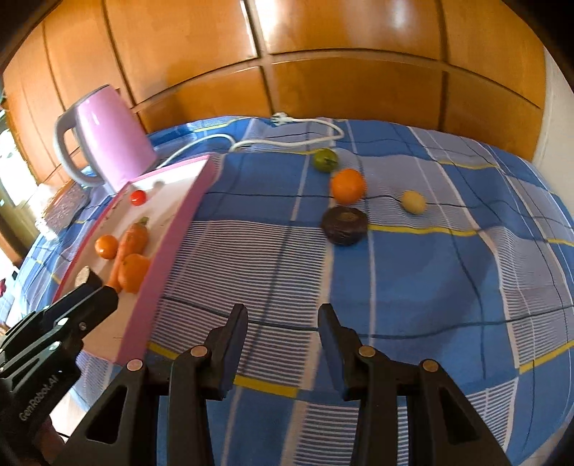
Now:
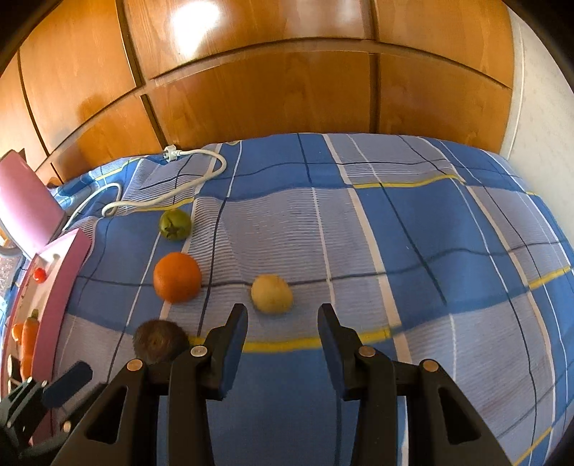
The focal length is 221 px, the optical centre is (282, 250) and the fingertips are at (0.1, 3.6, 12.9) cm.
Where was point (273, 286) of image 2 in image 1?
[416, 198]
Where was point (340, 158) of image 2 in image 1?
[424, 144]
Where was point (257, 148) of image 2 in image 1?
[363, 126]
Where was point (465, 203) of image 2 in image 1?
[505, 183]
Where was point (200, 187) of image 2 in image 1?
[333, 142]
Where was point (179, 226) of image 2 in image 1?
[333, 160]
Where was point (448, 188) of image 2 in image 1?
[494, 173]
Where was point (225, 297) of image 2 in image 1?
[382, 203]
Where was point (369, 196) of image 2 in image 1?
[448, 168]
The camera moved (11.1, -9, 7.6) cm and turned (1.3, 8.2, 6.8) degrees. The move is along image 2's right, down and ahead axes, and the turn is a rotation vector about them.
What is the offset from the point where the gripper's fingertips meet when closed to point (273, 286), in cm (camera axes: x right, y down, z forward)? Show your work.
Match in image 1: (416, 198)
Lens distortion: too large to triangulate
Depth by eye ≈ 13.8 cm
Right of the camera = (x − centre x) × depth ÷ focal length = (273 − 282) × 13.8 ÷ 221 = -0.6 cm
Down from the camera = (y − centre y) × depth ÷ focal length = (286 − 250) × 13.8 ÷ 221 = 2.2 cm
Offset = (right, down, depth) − fingertips = (-0.6, 2.2, 13.8) − (0.1, 3.6, 12.9) = (-0.7, -1.4, 0.9) cm
Would the fingertips close on that exact spot? maybe
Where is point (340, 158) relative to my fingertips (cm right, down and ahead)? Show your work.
Match in image 1: (424, 144)
Lens distortion: too large to triangulate
Depth by eye ≈ 25.7 cm
Right of the camera ≈ 7.4 cm
Down from the camera ≈ -11.6 cm
Offset = (right, down, depth) − fingertips = (7.4, -11.6, 25.7) − (0.1, 3.6, 12.9) = (7.3, -15.2, 12.8) cm
Would the fingertips close on that exact spot? no
